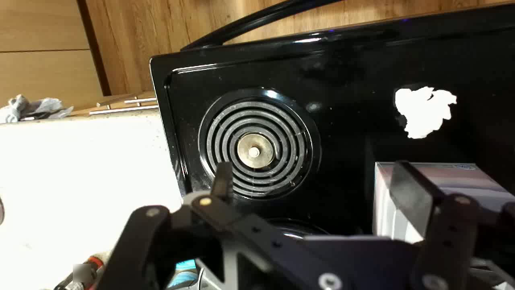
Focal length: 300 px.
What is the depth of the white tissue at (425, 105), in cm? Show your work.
Actual span: about 6.0 cm
Endpoints: (424, 86), (428, 133)
Span in the image = sqrt((428 - 424)^2 + (133 - 86)^2) = 47 px
Distance = focal length * actual span / span in the image = 300 * 6.0 / 47 = 38.3 cm
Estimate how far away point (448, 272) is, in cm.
7.3
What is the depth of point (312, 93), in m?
0.398
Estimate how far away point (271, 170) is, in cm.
43.7
